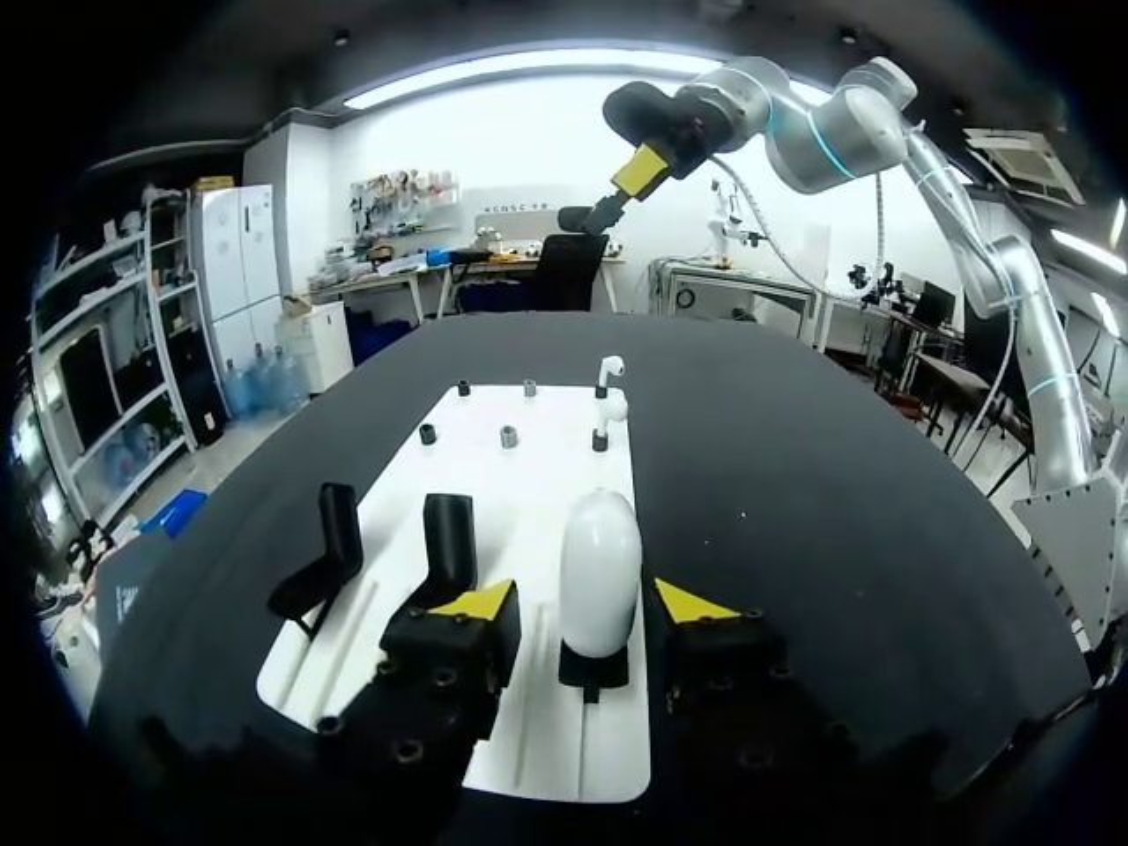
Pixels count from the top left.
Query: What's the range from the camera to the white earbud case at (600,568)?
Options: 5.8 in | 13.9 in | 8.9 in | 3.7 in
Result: 3.7 in
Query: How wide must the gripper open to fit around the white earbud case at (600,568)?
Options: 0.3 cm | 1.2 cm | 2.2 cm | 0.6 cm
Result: 2.2 cm
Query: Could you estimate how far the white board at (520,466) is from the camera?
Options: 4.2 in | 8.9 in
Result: 8.9 in
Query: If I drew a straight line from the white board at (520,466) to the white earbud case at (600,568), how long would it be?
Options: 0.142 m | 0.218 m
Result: 0.142 m
